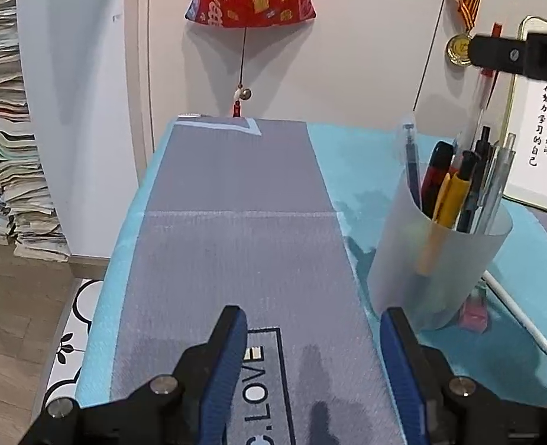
greater camera distance (pixel x=98, y=279, pixel x=378, y=206) = Pixel x=98, y=279.
camera range to pixel x=191, y=326 = 225mm.
pixel x=176, y=182 distance from lens = 341mm.
farther target (pixel x=185, y=179, pixel x=391, y=406) = Pixel x=185, y=179.
spatial distance pixel x=98, y=279 to pixel x=378, y=206 = 805mm.
viewer distance to pixel x=314, y=335 = 228mm.
pixel x=314, y=335 to pixel x=191, y=326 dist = 80mm.
